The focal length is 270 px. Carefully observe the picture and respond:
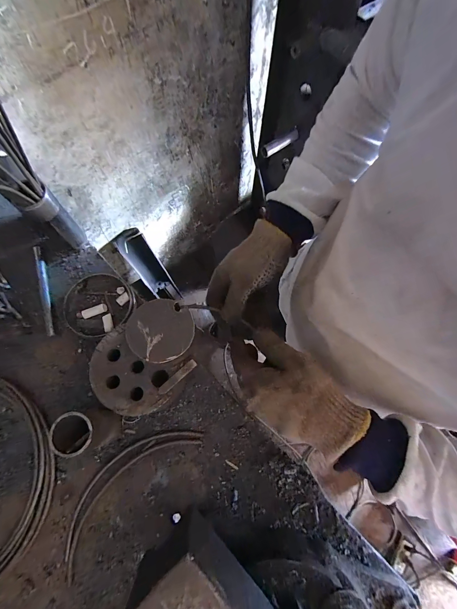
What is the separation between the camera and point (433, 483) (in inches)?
8.40

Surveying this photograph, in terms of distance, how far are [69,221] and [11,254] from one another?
0.128m

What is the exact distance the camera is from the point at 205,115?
2.801 feet

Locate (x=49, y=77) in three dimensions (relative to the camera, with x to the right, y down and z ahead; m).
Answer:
(-0.340, -0.428, 0.526)

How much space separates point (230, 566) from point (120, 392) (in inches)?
7.50

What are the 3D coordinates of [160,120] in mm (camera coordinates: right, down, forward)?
(-187, -499, 754)

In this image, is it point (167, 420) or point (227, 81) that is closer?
point (167, 420)

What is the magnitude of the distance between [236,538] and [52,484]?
223mm

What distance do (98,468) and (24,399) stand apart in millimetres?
131

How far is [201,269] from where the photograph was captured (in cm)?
137.7

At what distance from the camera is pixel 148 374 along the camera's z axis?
30.4cm

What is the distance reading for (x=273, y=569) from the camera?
23.8 cm

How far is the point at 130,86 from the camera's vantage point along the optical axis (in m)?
0.641

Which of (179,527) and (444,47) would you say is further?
(179,527)

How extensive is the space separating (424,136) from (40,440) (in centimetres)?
46.8

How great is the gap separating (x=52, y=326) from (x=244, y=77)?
3.015ft

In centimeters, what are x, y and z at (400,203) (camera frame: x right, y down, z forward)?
(12.2, -7.0, 19.4)

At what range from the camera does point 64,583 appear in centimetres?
26.9

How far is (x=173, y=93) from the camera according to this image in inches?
28.72

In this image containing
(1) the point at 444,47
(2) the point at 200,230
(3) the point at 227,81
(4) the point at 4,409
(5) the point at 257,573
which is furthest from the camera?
(2) the point at 200,230

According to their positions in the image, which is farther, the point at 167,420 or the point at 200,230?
the point at 200,230

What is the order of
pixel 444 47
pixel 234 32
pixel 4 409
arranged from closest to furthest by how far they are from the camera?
pixel 444 47, pixel 4 409, pixel 234 32

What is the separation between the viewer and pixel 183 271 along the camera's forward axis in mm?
1342
